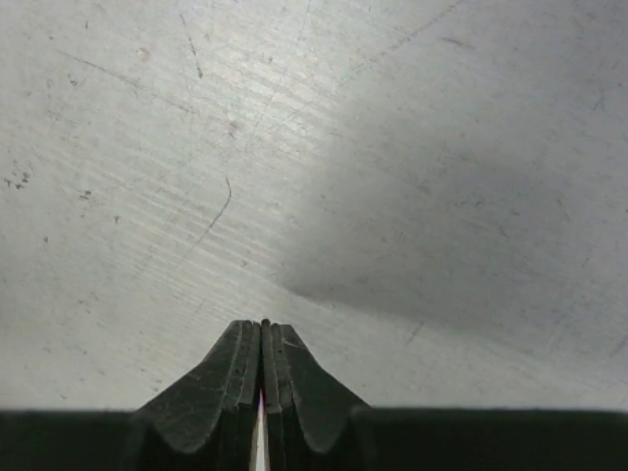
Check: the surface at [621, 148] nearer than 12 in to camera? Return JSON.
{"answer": true}
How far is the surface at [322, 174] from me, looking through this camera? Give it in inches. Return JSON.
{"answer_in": 5.7}
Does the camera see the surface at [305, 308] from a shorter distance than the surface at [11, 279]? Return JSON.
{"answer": true}
